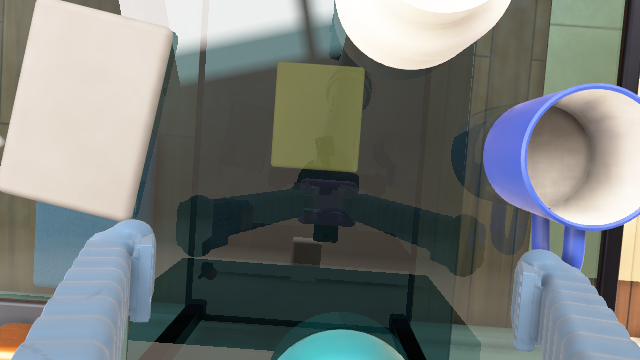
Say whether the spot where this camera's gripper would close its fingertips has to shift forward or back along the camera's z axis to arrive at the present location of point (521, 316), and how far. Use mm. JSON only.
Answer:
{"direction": "back", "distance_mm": 42}

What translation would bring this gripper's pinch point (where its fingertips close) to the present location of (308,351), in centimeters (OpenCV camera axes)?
(-1.4, 5.3, 4.0)

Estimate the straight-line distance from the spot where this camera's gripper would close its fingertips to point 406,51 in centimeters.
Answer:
13.0

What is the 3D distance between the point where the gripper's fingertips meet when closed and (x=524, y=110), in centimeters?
14.2

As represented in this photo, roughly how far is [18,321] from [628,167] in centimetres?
39.0

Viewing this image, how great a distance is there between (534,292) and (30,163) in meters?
0.31

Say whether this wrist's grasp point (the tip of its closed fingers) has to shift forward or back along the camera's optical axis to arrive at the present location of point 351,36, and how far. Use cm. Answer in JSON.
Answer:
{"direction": "forward", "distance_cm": 4.7}

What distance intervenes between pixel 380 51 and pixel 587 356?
0.701ft

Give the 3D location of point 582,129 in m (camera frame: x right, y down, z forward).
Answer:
(0.169, -0.033, 0.351)

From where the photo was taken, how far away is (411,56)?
30.9 centimetres

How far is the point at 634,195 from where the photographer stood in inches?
11.55

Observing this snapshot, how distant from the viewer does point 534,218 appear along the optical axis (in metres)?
0.34

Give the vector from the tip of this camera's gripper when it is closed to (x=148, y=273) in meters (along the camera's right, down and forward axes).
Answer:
(-0.088, -0.009, -0.041)

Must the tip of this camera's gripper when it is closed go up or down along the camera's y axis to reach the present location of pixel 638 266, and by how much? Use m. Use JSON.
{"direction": "down", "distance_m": 0.140}

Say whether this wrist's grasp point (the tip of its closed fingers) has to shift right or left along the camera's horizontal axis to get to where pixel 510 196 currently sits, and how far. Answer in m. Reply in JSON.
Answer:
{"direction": "right", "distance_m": 0.107}

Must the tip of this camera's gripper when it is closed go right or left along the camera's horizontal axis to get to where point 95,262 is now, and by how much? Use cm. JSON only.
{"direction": "left", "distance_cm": 9.9}

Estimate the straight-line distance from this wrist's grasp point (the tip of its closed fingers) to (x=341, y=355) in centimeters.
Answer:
5.7

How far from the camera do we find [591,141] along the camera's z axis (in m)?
0.35

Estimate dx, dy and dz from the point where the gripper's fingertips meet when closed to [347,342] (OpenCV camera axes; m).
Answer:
(0.010, 0.049, 0.044)

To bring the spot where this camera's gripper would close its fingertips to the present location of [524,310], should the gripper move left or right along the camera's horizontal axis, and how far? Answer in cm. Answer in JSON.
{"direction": "right", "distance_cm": 8.9}
